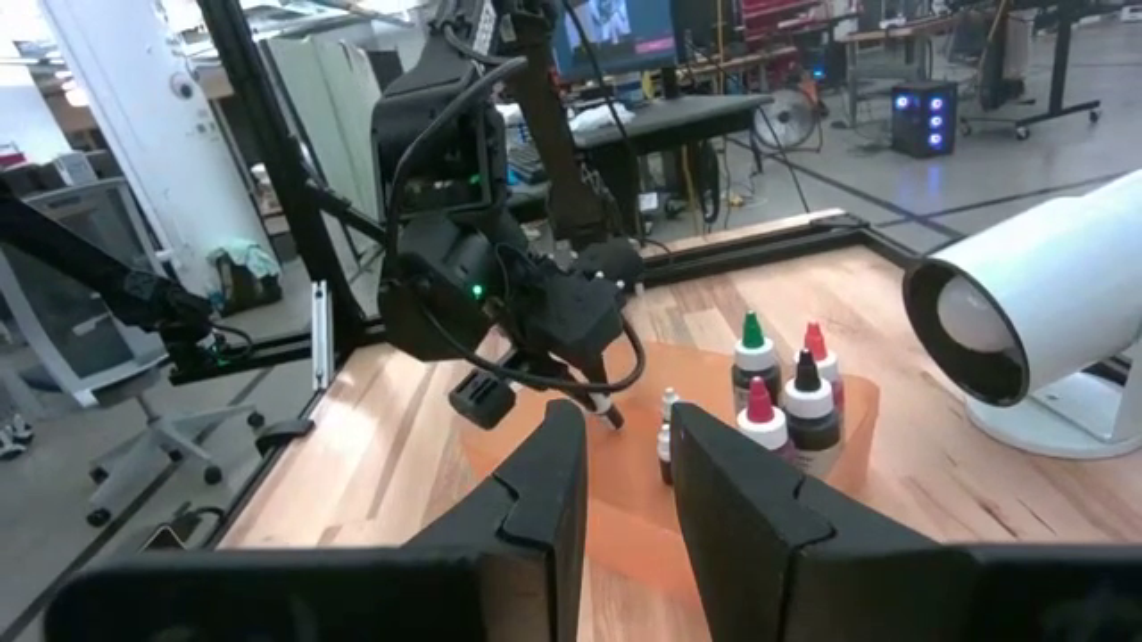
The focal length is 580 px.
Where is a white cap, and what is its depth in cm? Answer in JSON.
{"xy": [807, 403], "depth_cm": 34.1}
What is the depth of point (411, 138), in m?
0.344
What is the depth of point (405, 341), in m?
0.341
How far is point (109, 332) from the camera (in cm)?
199.6
